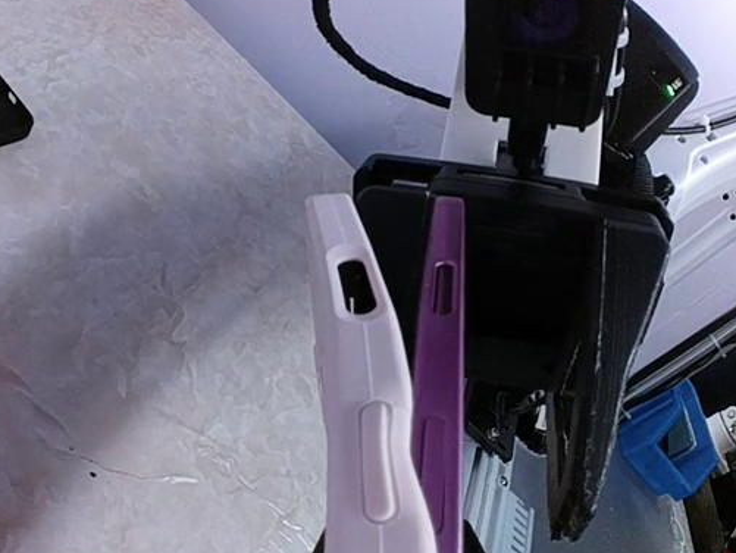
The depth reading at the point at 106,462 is 22.5 centimeters.
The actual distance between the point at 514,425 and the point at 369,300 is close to 46.4 centimeters.
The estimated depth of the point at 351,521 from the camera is 5.2 centimeters.
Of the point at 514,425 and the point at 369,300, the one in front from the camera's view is the point at 369,300.
